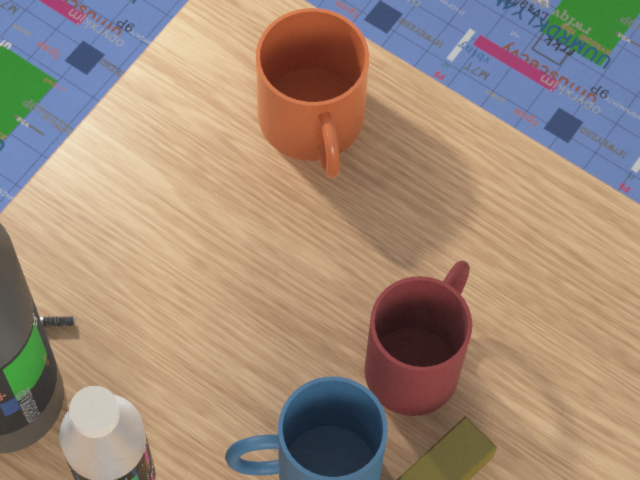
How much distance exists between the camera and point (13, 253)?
971 millimetres

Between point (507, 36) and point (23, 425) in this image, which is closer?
point (23, 425)

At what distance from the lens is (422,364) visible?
1.190m

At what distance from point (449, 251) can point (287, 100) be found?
172mm

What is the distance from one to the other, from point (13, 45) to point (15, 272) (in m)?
1.210

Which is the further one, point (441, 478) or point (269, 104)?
point (269, 104)

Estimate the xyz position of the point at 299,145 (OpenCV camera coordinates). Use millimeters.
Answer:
(-16, -73, 1244)

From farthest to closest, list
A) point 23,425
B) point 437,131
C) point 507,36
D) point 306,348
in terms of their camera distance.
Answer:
point 507,36 → point 437,131 → point 306,348 → point 23,425

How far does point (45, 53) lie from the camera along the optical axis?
2.124m

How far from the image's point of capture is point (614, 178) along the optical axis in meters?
2.060

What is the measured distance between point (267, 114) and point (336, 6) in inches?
37.68

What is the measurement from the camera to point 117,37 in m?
2.136

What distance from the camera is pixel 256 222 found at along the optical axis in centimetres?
124.2

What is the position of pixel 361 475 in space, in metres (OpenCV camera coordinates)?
(0.027, 0.155, 1.059)

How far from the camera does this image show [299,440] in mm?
1164

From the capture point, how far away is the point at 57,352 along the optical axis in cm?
119.4

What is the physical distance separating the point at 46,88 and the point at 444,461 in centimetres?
112.1

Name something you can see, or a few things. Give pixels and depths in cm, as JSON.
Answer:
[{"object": "bottle", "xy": [105, 438], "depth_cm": 101.8}]
